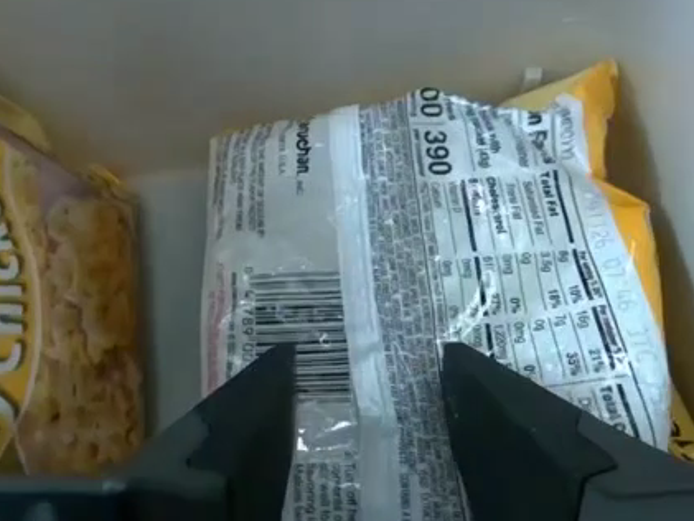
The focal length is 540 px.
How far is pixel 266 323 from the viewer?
117 mm

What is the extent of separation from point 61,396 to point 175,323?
45 mm

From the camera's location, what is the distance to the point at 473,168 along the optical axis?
0.418 ft

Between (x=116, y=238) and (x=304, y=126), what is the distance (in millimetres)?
63

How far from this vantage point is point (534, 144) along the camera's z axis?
0.129m

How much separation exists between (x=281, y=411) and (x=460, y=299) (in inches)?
2.01

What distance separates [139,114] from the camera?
15.6 cm

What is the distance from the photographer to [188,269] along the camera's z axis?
0.161m

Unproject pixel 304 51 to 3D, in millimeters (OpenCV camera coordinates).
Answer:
(-11, -55, 143)

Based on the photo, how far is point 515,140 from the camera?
129 millimetres

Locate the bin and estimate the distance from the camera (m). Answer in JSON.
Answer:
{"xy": [342, 75], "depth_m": 0.150}

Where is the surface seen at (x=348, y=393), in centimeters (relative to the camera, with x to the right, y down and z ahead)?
(0.0, 2.7, 10.9)

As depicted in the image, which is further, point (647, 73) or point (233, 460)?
point (647, 73)

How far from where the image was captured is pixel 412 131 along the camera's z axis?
133mm

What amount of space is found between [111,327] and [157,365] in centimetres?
2.0

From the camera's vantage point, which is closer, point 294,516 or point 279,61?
point 294,516

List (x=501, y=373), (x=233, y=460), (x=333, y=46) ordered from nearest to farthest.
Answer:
(x=233, y=460) → (x=501, y=373) → (x=333, y=46)

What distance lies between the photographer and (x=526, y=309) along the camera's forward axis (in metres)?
0.114
